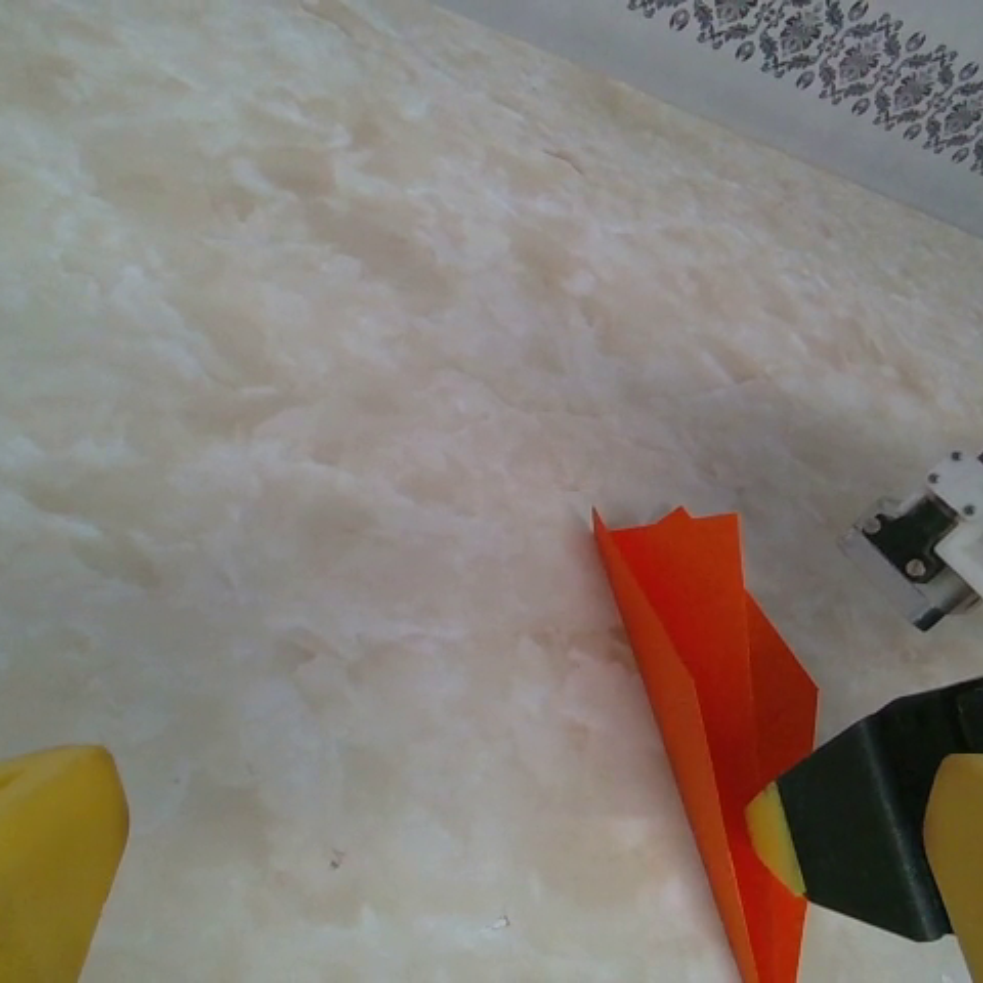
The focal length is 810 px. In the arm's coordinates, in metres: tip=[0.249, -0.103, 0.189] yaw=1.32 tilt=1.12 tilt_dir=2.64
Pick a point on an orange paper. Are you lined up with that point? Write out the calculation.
Orange paper: pixel (734, 701)
Going straight down, the gripper lands at: (239, 936)
Gap right in the image ~ 0.155 m
Gap up in the image ~ 0.081 m
Image right, in the arm's axes = (cos(yaw), sin(yaw)) = (cos(1.32), sin(1.32)) = (0.248, 0.969)
Image up, in the arm's axes = (-sin(yaw), cos(yaw)) = (-0.969, 0.248)
Move = gap right * image right + gap up * image up = 0.155 * (0.248, 0.969) + 0.081 * (-0.969, 0.248) = (-0.040, 0.170) m
Target = tip + move = (0.249, -0.103) + (-0.040, 0.170) = (0.209, 0.067) m
Distance to move = sqrt((-0.040)**2 + 0.170**2) = 0.175 m
Lined up (within 0.02 m)? 0.175 >= 0.02, so no
